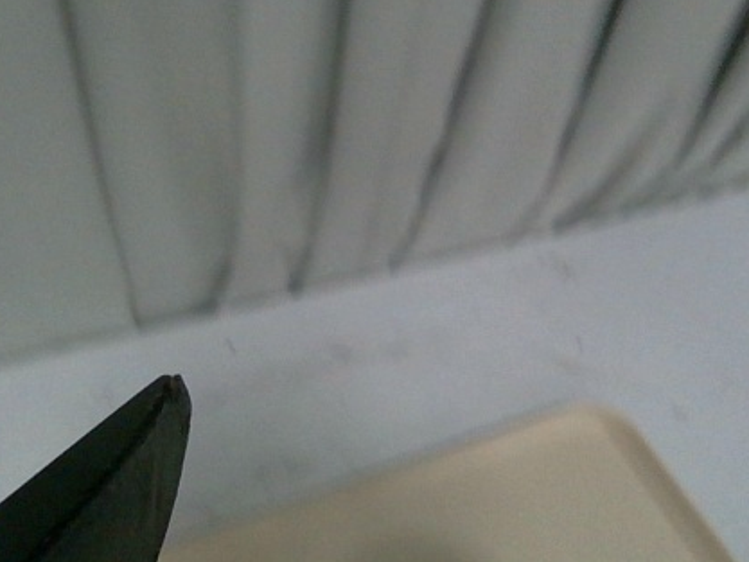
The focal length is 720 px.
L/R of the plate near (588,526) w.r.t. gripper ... Right.
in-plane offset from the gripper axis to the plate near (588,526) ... Right 0.09 meters; down 0.26 meters.
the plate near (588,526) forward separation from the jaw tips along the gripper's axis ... 0.18 meters.
